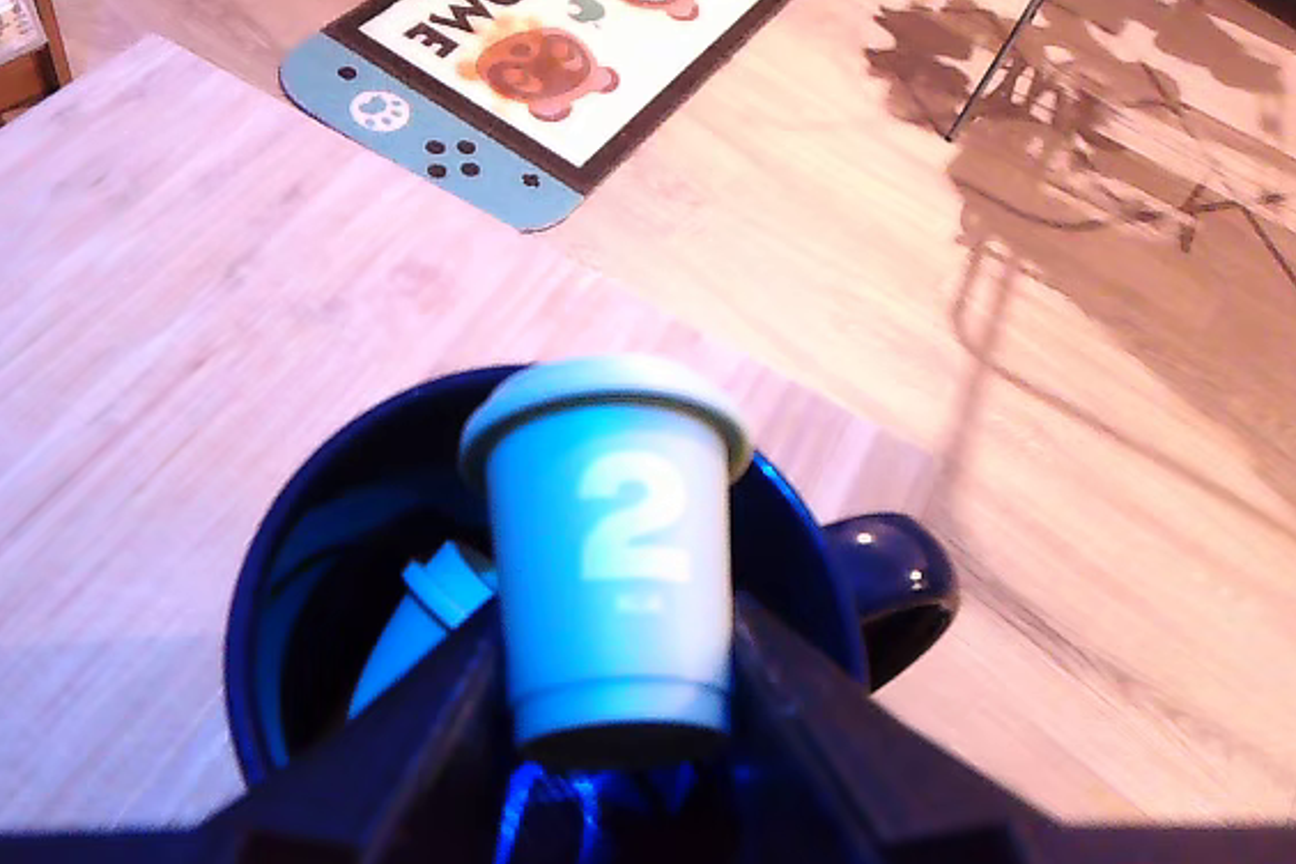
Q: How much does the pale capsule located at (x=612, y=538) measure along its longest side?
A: Estimated 4.4cm.
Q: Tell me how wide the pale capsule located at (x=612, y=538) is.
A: My estimate is 2.7cm.
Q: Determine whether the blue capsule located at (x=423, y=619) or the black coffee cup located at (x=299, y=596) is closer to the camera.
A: The black coffee cup is in front.
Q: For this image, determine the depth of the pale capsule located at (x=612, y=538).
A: 11.0cm from the camera.
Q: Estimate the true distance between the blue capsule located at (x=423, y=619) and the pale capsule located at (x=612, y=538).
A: Around 6.6cm, point to point.
